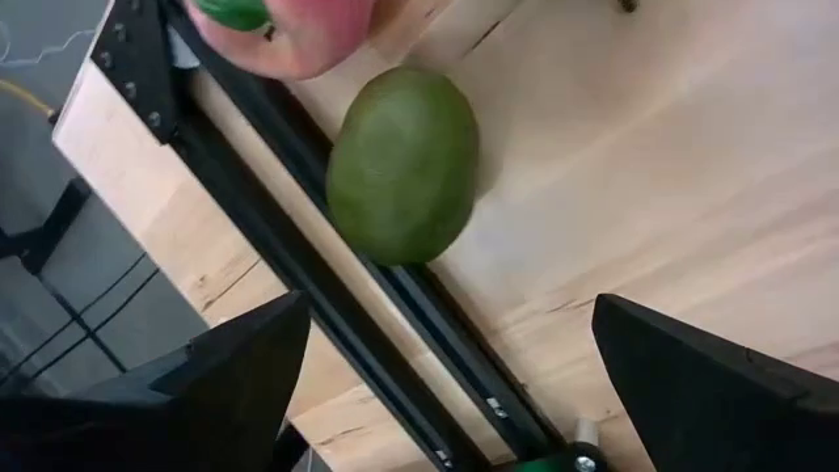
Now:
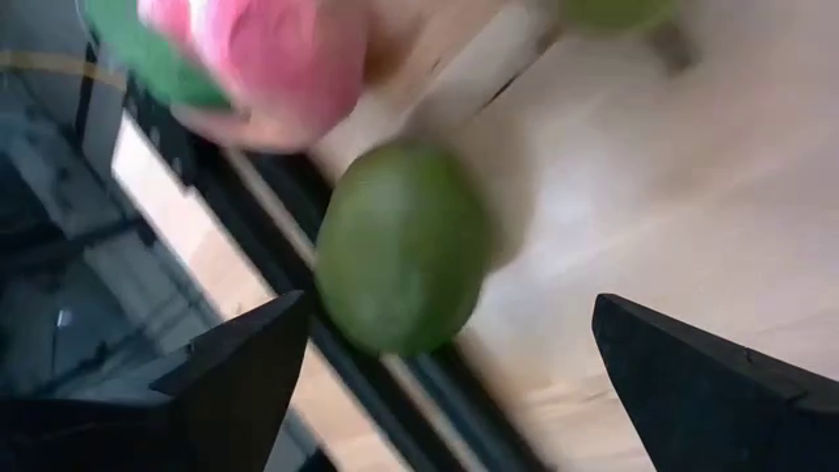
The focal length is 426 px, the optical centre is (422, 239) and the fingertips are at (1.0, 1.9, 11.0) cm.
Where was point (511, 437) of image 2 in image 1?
[493, 360]
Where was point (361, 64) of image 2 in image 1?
[371, 4]
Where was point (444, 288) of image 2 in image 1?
[446, 203]
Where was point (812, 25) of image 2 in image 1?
out of view
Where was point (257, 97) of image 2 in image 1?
[290, 8]
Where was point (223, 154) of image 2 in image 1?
[203, 105]
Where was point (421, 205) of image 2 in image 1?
[435, 119]
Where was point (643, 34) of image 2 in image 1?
out of view
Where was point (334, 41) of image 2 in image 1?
out of view
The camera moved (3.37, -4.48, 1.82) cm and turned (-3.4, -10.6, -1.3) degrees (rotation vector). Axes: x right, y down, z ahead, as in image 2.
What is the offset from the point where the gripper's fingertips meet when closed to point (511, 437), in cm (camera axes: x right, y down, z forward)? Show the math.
Same point in image 1: (493, 360)
Lens distortion: small
Corrected for the turn = (493, 360) rotated by (3.4, 10.6, 1.3) degrees = (573, 341)
Disparity in y = 341 - 437 = -96 px
Pixels from centre = 341 - 239 = 102 px
Depth = (focal length * move down - pixels from centre * move ahead) / disparity = (426 * (-4.48) - 102 * 1.82) / (-96) = (-1908.48 - 185.64) / (-96) = -2094.12 / (-96) = 21.8 cm
Right of the camera: about 4.7 cm
Down from the camera: about 10.3 cm
Offset = (right, down, depth) - fingertips = (4.7, 10.3, 21.8) - (1.0, 1.9, 11.0) = (3.7, 8.4, 10.8) cm
Would the fingertips close on that exact spot? no
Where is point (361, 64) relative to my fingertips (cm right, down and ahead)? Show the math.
Same point in image 1: (371, 4)
Lens distortion: small
Corrected for the turn = (371, 4) rotated by (3.4, 10.6, 1.3) degrees = (456, -29)
Disparity in x = 456 - 361 = 95 px
Pixels from centre = 456 - 422 = 34 px
Depth = (focal length * move right - pixels from centre * move ahead) / disparity = (426 * 3.37 - 34 * 1.82) / 95 = (1435.62 - 61.88) / 95 = 1373.74 / 95 = 14.5 cm
Right of the camera = (x - centre x) * depth / focal length = (361 - 422) * 14.5 / 426 = -2.1 cm
Down from the camera = (y - centre y) * depth / focal length = (64 - 239) * 14.5 / 426 = -6.0 cm
Offset = (right, down, depth) - fingertips = (-2.1, -6.0, 14.5) - (1.0, 1.9, 11.0) = (-3.1, -7.9, 3.5) cm
Would the fingertips close on that exact spot? no
